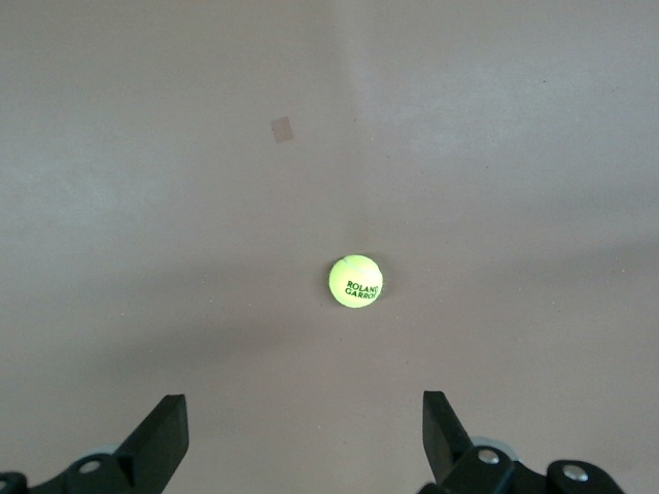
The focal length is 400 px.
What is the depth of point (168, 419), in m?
0.133
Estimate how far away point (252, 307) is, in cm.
56.1
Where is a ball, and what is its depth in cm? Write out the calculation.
Pixel: (355, 281)
Opposite edges: (328, 281), (383, 281)
Size in pixels = 383 - 328 = 55 px
True size ≈ 6.9 cm
Distance from the camera = focal length · true size / size in pixels = 400 · 6.9 / 55 = 50.2 cm
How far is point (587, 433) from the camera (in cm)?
59.6
